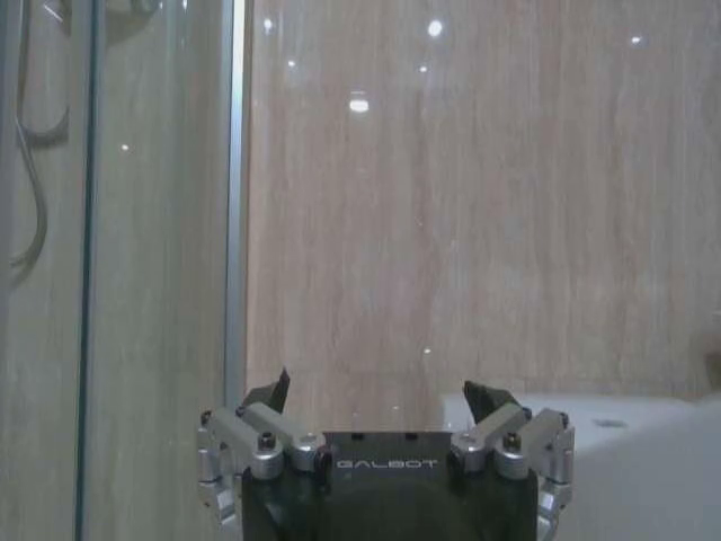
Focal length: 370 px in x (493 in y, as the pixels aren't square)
Q: The spot at <617, 291> — depth in inches? Leave out the unit.
A: 26.1
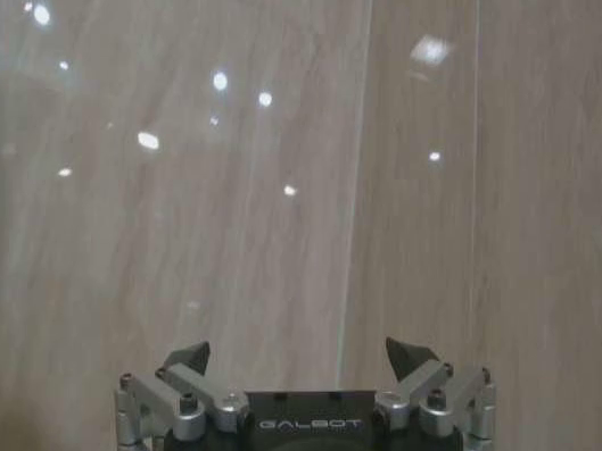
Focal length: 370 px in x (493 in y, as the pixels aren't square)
Q: The spot at <493, 110> — depth in inches? Leave out the unit.
A: 13.1
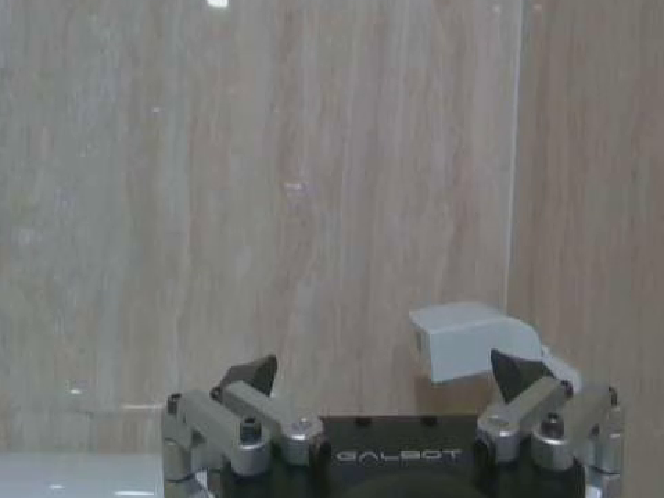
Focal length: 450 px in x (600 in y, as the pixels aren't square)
Q: The spot at <3, 208> — depth in inches? Leave out the unit.
A: 17.1
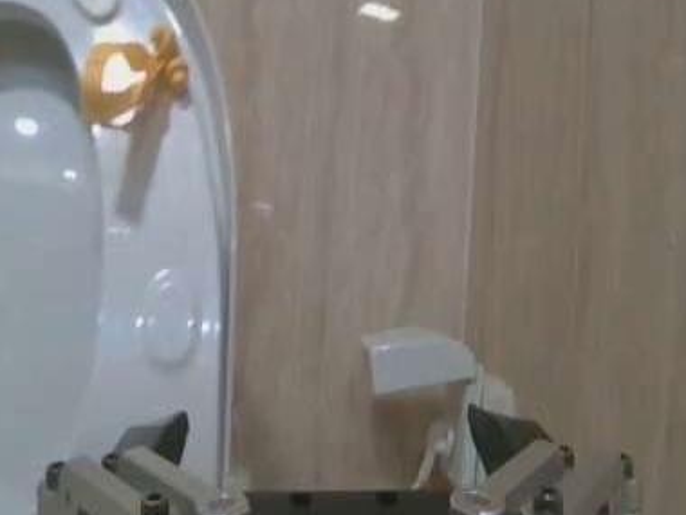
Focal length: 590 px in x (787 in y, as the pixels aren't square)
Q: The spot at <582, 416> — depth in inches? Leave out the unit.
A: 20.6
